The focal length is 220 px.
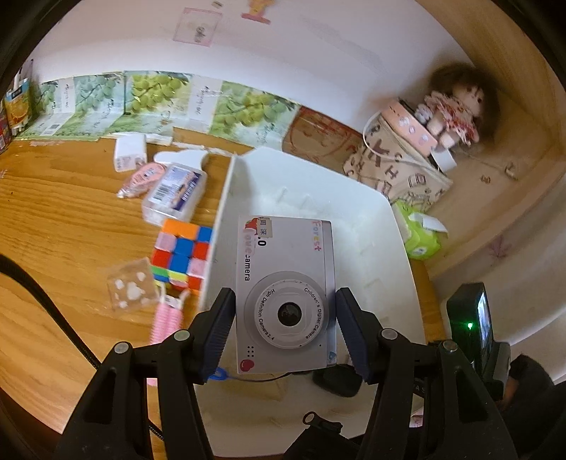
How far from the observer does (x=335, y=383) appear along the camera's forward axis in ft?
0.666

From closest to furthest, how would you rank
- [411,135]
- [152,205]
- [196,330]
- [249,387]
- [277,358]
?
[196,330] → [277,358] → [249,387] → [152,205] → [411,135]

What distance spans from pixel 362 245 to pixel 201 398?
1.047 ft

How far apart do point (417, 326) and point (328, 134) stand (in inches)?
16.03

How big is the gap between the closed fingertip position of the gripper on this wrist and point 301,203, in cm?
23.4

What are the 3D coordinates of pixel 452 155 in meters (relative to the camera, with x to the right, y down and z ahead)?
(0.365, -0.176, 0.338)

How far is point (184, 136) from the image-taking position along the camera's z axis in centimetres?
34.4

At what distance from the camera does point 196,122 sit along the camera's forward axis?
37.8 cm

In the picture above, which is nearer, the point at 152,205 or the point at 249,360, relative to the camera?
the point at 249,360

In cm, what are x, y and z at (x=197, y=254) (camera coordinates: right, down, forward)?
(-7.9, 1.6, 18.8)

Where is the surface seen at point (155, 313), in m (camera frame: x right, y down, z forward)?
(-0.134, 0.080, 0.188)

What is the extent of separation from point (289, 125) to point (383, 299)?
1.221ft

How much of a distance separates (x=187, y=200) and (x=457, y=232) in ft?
1.669

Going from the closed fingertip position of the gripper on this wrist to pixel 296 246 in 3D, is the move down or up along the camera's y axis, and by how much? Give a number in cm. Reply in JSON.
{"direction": "up", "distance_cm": 3.0}

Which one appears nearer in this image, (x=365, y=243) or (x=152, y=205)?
(x=152, y=205)

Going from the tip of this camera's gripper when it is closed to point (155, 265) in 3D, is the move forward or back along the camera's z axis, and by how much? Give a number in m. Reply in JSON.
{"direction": "forward", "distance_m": 0.036}

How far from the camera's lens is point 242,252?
0.114 metres

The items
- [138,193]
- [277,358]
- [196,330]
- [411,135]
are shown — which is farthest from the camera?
[411,135]

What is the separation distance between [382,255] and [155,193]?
324mm

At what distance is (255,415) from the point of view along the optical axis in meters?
0.167

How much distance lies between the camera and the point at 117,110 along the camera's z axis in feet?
0.994

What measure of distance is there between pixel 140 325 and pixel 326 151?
487 millimetres

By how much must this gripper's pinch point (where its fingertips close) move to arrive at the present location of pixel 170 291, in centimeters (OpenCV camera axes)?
(-11.5, 2.1, 6.4)

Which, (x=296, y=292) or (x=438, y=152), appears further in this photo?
(x=438, y=152)

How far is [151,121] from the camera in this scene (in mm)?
335

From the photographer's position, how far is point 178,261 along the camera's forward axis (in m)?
0.177

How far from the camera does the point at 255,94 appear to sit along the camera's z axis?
1.132ft
